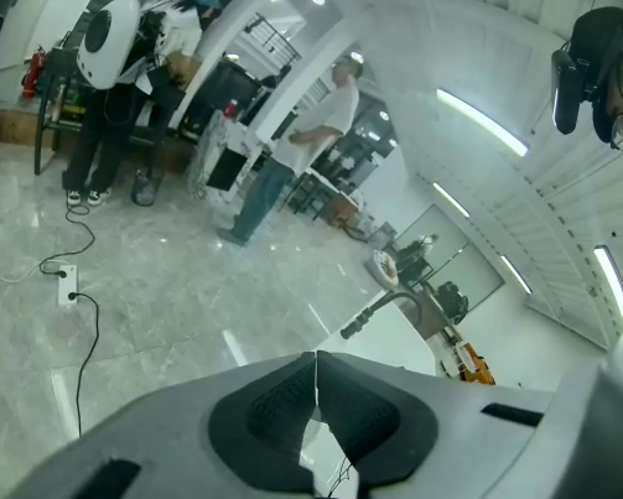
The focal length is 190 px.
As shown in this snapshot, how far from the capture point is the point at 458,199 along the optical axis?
13.341 feet

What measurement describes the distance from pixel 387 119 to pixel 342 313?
6.414 metres

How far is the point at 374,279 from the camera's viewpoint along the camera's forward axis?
3668 mm

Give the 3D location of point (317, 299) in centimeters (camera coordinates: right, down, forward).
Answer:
(6.3, 50.0, 184.6)

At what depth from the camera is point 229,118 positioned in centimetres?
160.3

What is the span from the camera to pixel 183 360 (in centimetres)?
70.1

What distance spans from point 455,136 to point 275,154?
3.131 meters

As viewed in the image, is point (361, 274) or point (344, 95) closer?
point (344, 95)

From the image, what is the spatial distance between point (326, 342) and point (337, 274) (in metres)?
1.994

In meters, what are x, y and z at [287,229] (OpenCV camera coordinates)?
(-0.326, -0.278, 2.596)

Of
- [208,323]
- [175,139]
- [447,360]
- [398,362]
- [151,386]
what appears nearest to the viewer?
[151,386]

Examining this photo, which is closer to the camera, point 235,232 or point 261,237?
point 235,232

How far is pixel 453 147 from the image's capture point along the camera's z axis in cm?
273.2

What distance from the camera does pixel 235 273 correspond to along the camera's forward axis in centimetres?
136.9

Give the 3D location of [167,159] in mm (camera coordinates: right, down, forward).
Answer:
(-1485, -964, 1586)

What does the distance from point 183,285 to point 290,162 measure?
1100mm

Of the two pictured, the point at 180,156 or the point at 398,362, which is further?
the point at 180,156

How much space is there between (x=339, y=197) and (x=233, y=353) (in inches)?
154.93

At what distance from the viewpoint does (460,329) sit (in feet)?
13.793

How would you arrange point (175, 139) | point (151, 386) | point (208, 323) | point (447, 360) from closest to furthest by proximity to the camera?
point (151, 386) < point (208, 323) < point (175, 139) < point (447, 360)

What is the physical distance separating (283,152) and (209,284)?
1.062 m

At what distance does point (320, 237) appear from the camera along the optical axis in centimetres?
327.0

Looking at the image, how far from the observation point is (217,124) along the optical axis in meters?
1.477
